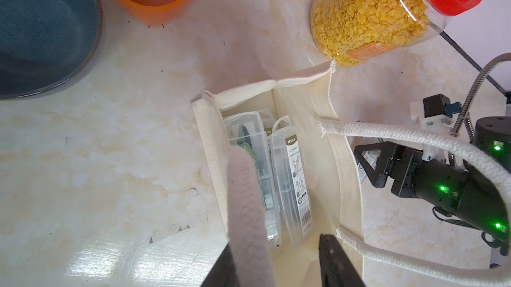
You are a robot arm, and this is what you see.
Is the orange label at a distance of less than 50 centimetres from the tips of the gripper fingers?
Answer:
yes
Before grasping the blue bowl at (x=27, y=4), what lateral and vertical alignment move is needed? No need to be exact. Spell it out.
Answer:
twenty-five centimetres left, nine centimetres up
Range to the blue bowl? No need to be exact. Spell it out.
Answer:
twenty-two centimetres
